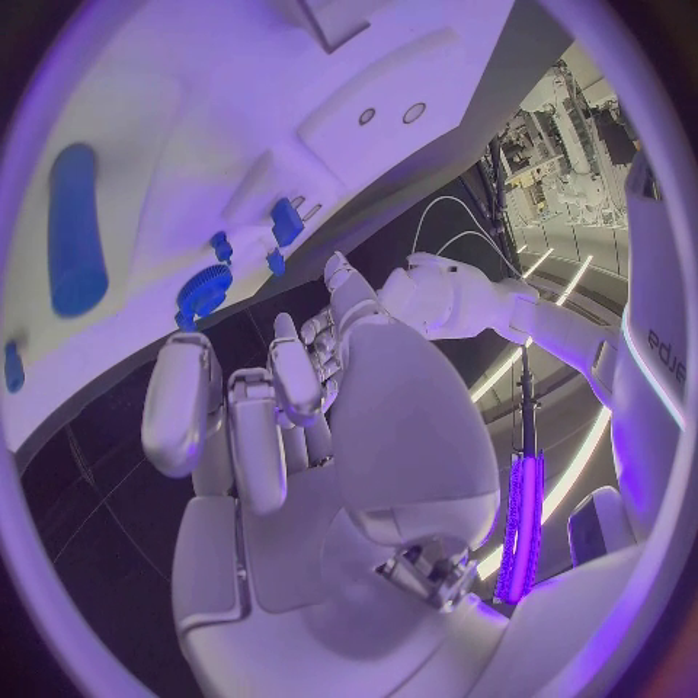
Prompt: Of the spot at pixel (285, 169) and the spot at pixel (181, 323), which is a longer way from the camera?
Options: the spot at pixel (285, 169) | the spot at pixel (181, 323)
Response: the spot at pixel (181, 323)

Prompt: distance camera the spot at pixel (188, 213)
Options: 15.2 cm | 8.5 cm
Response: 8.5 cm

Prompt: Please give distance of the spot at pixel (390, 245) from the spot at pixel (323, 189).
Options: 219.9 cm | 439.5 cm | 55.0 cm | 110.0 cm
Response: 55.0 cm

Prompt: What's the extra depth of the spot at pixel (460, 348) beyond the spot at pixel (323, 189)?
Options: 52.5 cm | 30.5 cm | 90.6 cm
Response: 90.6 cm

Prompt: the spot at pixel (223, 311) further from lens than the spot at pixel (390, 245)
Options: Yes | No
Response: No

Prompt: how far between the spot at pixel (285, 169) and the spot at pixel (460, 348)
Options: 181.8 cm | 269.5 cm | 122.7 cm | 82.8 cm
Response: 122.7 cm

